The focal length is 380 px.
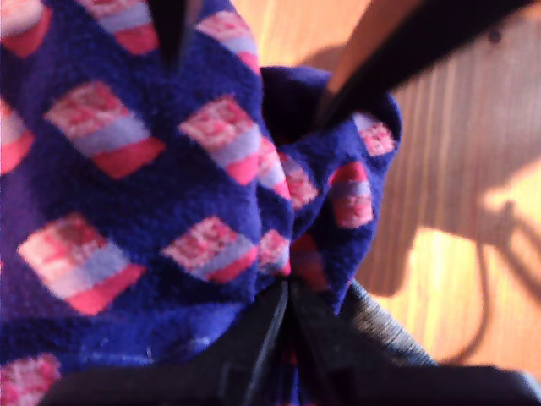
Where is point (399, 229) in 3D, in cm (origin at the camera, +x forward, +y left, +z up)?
(14.7, -4.6, -0.7)

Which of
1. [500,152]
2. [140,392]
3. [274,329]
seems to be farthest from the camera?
[500,152]

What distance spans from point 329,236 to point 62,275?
0.228ft

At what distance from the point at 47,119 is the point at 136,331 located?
4.7 cm

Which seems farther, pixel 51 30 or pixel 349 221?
pixel 349 221

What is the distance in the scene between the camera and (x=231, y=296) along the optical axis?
3.44 inches

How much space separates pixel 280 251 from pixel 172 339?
0.114 feet

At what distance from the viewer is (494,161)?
0.512 feet

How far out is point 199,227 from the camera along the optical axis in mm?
82

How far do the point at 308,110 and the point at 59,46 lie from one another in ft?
0.22

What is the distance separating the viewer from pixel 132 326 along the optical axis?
8.1 centimetres

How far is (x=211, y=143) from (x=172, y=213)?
1.7 centimetres

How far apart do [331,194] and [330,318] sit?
36 millimetres

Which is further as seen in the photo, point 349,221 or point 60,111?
point 349,221

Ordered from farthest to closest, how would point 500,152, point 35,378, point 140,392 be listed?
point 500,152 > point 35,378 > point 140,392

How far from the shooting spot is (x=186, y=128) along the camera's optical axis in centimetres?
8.2

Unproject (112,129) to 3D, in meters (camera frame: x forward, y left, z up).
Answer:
(0.079, 0.034, 0.017)

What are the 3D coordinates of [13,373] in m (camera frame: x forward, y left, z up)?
(0.077, 0.053, -0.033)

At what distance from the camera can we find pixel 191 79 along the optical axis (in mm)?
84

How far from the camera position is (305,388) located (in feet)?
0.34

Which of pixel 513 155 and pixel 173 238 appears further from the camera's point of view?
pixel 513 155

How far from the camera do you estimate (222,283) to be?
0.09 m

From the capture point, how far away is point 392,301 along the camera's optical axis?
0.14 m
